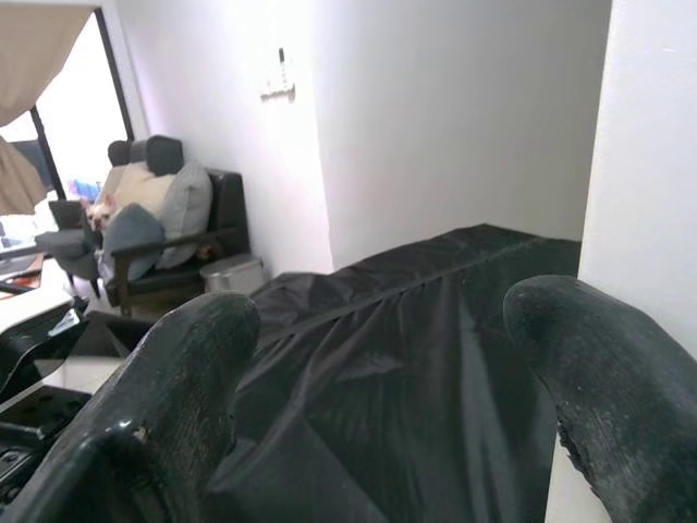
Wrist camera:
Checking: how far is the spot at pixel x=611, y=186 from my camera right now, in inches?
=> It's 3.6 in away.
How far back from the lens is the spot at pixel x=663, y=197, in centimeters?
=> Roughly 8.6 cm from the viewpoint.
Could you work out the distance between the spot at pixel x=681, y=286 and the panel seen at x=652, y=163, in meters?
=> It comes to 0.025 m.
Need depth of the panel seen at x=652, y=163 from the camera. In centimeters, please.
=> Approximately 8.6 cm.
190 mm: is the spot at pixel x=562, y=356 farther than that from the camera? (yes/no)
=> No.
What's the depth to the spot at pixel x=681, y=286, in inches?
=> 3.5 in or so.
